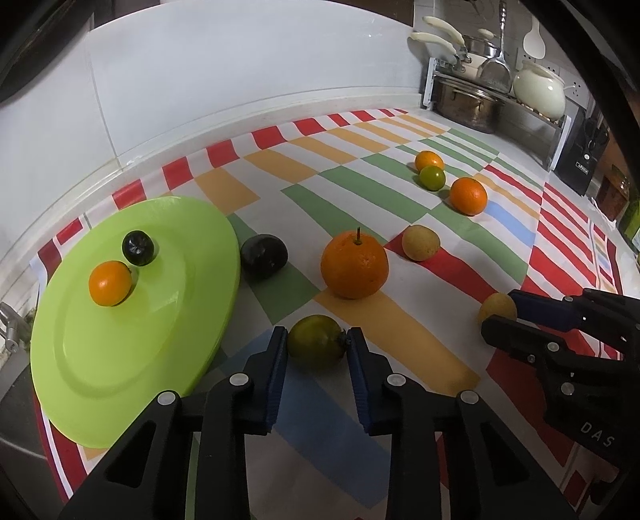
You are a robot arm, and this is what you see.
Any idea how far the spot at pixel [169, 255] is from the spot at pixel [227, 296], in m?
It comes to 0.080 metres.
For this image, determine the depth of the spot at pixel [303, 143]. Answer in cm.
Around 31.0 centimetres.
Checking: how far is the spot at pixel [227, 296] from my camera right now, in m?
Its depth is about 0.128 metres.
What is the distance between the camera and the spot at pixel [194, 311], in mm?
The spot at pixel [194, 311] sits about 129 millimetres away.
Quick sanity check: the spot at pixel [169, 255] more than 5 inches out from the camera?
Yes
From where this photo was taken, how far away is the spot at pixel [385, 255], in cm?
The depth is 13.9 centimetres.
